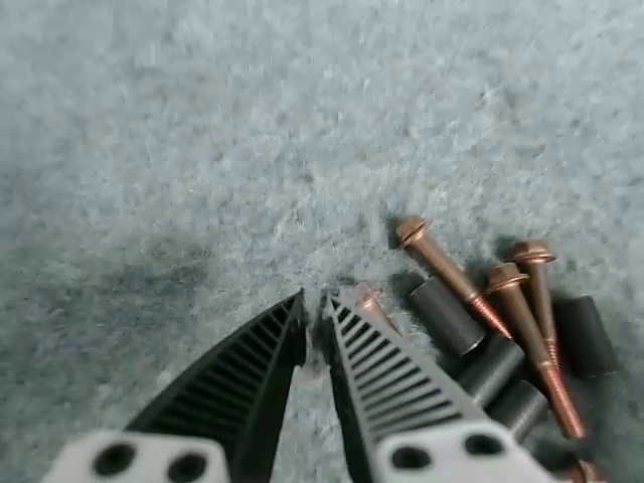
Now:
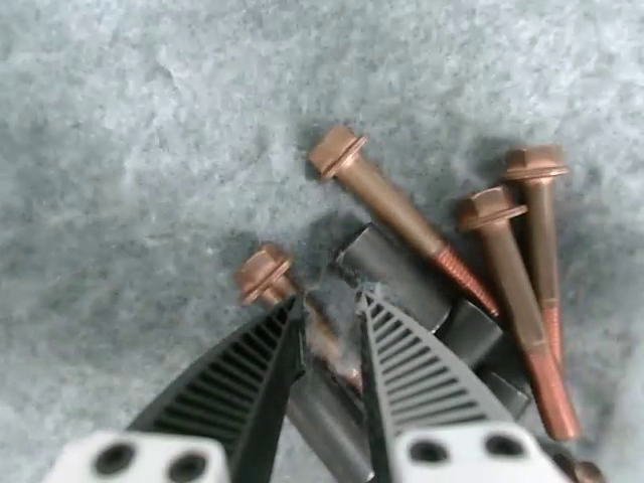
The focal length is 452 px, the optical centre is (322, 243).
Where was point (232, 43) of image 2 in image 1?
[348, 167]
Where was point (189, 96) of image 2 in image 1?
[319, 193]
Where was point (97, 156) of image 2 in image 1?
[258, 221]
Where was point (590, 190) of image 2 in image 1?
[569, 273]
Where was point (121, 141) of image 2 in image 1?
[274, 214]
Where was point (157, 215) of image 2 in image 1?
[291, 261]
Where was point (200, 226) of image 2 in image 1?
[318, 270]
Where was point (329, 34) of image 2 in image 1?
[405, 168]
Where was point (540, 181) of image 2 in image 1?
[537, 261]
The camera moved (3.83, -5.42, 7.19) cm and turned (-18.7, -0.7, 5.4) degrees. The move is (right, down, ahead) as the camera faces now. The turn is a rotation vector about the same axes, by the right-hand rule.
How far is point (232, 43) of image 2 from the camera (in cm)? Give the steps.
Same point in image 1: (348, 167)
Lens distortion: small
Without the rotation = (348, 167) rotated by (18.7, 0.7, -5.4) degrees = (341, -3)
Disparity in x = 341 − 232 = 109 px
Pixels from centre = 341 − 322 = 19 px
Depth = (focal length × move right − pixels from centre × move ahead) ÷ disparity = (452 × 3.83 − 19 × 7.19) ÷ 109 = (1731.16 − 136.61) ÷ 109 = 1594.55 ÷ 109 = 14.6 cm
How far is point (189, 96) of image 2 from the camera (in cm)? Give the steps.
Same point in image 1: (319, 193)
Lens distortion: small
Without the rotation = (319, 193) rotated by (18.7, 0.7, -5.4) degrees = (312, 33)
Disparity in x = 312 − 189 = 123 px
Pixels from centre = 312 − 322 = -10 px
Depth = (focal length × move right − pixels from centre × move ahead) ÷ disparity = (452 × 3.83 − (-10) × 7.19) ÷ 123 = (1731.16 − (-71.9)) ÷ 123 = 1803.06 ÷ 123 = 14.7 cm
